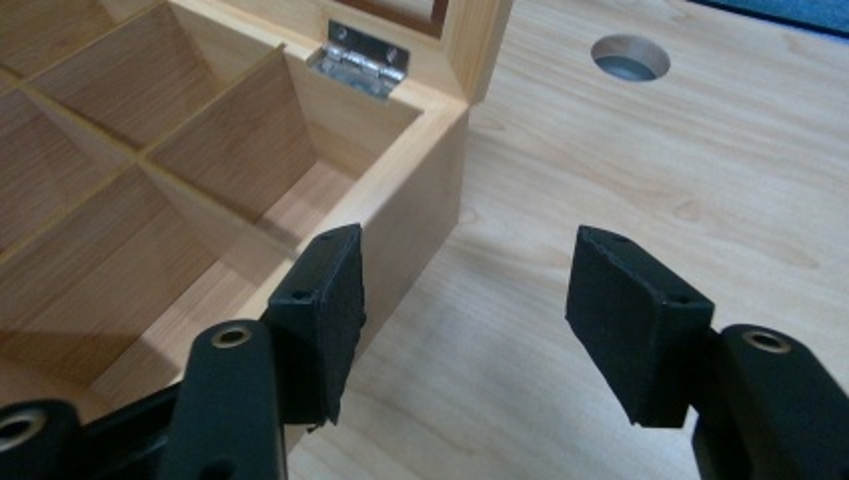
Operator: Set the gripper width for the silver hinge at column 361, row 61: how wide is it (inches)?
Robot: 0.7 inches
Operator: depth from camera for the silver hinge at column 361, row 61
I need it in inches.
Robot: 6.5 inches
